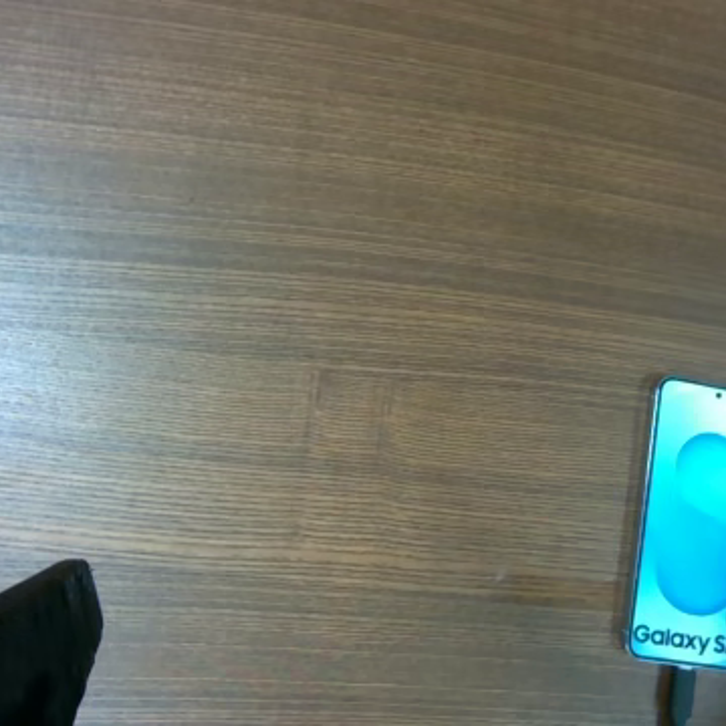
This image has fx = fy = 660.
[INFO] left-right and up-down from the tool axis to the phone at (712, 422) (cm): right by 16 / down by 11
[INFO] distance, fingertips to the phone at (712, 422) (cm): 30
